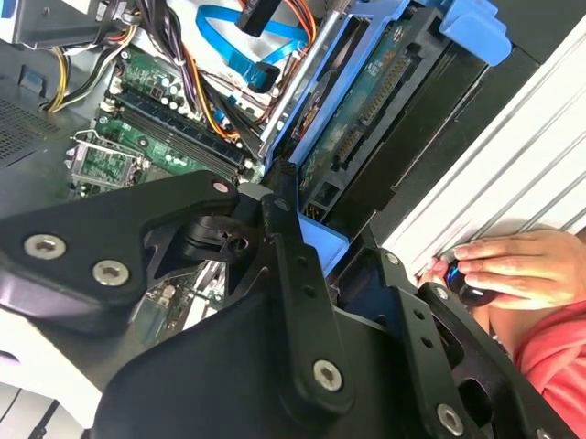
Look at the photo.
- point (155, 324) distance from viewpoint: 41 cm.
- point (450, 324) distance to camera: 11 cm.
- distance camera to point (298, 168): 15 cm.
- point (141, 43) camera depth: 34 cm.
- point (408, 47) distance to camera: 11 cm.
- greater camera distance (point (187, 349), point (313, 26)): Point (313, 26).
